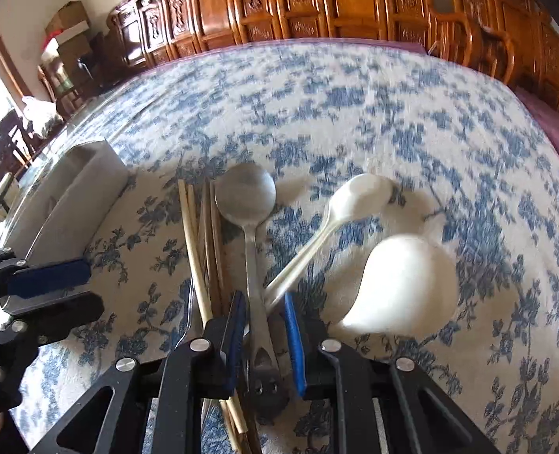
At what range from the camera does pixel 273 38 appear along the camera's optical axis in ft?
3.026

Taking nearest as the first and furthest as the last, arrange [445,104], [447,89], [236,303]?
[236,303], [445,104], [447,89]

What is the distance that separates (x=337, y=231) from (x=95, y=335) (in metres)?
0.192

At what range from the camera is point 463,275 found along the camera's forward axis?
116 mm

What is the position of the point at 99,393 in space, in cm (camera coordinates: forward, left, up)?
(4.3, 5.2, -4.8)

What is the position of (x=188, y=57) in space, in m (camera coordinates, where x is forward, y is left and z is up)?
(1.103, 0.514, 1.011)

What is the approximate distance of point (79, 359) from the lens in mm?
119

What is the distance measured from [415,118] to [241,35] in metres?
1.180

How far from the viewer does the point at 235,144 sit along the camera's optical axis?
0.727 feet

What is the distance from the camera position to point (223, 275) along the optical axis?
5.55 inches

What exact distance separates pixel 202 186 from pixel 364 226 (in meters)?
0.129

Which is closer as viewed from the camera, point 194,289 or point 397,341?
point 397,341

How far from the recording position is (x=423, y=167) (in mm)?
169

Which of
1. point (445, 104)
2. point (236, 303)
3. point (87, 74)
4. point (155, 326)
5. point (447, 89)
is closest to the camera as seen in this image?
point (236, 303)

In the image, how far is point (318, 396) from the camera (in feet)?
0.208

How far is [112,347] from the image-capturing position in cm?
12.4

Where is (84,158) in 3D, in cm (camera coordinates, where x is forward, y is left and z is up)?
(23.1, 25.0, 9.4)

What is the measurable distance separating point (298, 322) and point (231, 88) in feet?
1.123

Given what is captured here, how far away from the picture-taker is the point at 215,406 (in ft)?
0.325

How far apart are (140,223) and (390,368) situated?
0.204 m

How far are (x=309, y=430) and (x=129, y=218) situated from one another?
0.213 m

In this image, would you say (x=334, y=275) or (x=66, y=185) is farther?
(x=66, y=185)
